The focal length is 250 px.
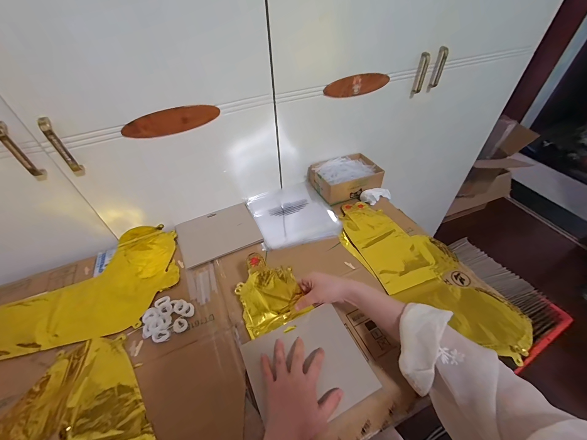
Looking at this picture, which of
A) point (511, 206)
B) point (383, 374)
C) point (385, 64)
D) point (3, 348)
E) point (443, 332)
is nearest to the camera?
point (443, 332)

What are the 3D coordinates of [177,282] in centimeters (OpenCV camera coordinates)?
(-25.9, 14.0, 56.2)

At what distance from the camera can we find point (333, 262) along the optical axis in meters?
0.610

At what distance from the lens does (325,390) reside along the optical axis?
1.334 ft

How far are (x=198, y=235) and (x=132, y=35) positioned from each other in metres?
0.480

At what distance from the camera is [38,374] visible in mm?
445

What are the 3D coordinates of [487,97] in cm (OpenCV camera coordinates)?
(79.2, -50.0, 102.7)

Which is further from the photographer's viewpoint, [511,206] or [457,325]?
[511,206]

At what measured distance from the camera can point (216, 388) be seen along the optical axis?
1.394 ft

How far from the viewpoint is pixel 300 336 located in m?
0.481

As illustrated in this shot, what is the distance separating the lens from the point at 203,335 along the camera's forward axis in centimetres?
48.9

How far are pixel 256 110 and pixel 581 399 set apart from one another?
73.78 inches

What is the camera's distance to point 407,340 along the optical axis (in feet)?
1.264

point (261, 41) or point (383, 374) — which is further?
point (261, 41)

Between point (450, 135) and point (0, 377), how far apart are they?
165.8 centimetres

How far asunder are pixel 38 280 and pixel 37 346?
0.611ft

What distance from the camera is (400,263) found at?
1.954 feet

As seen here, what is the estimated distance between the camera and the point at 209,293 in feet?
1.787

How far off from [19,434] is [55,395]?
54 millimetres

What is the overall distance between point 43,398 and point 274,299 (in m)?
0.412

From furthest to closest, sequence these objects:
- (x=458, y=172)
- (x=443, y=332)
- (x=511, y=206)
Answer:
(x=511, y=206), (x=458, y=172), (x=443, y=332)

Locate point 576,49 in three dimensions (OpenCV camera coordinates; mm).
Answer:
(1971, -1187, 1751)

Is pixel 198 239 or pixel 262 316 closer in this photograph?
pixel 262 316
